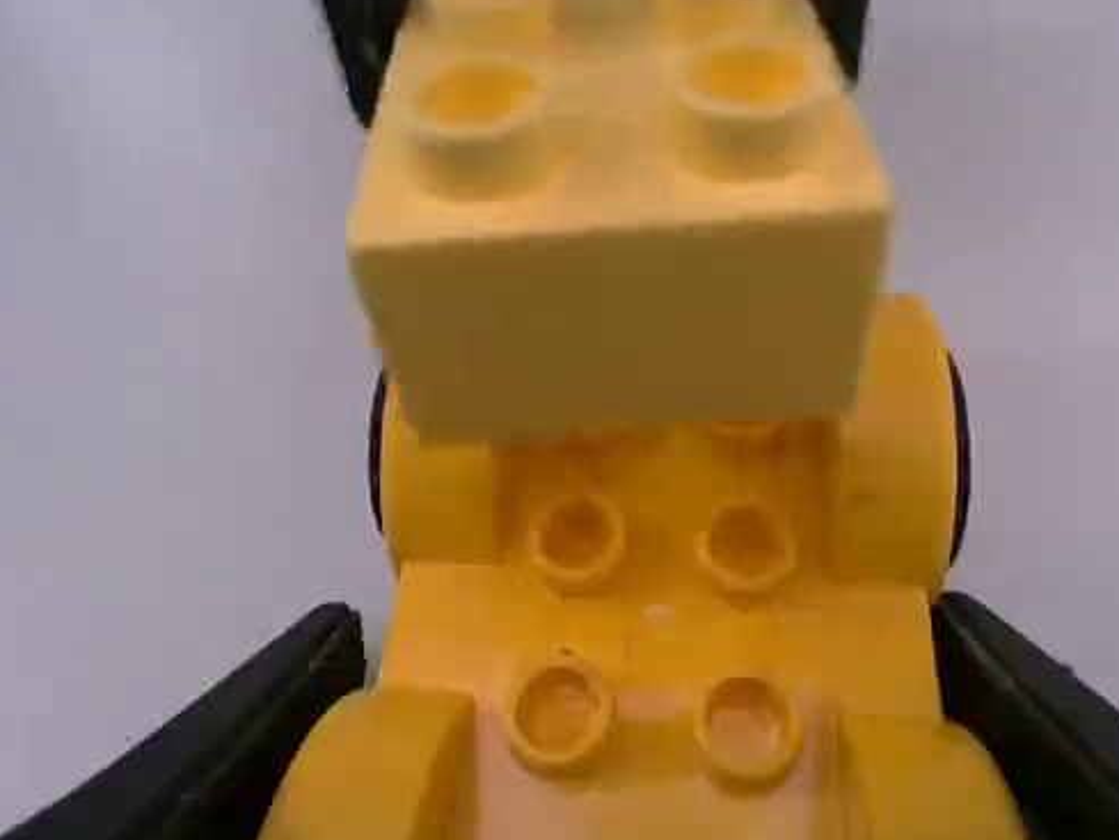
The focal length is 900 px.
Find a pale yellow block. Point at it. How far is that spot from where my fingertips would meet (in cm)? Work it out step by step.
Where the fingertips would meet: pixel (647, 650), depth ≈ 9.5 cm
Pale yellow block: pixel (621, 214), depth ≈ 5.4 cm
Forward = object depth − fingertip depth = 5.4 − 9.5 = -4.1 cm
Right of the fingertips ≈ -0.2 cm
Down from the fingertips ≈ -4.1 cm
Total distance = √(forward² + right² + down²) = √((-4.1)² + (-0.2)² + (-4.1)²) = 5.8 cm
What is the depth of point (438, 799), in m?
0.066
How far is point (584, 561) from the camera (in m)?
0.078
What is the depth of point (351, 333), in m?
0.134
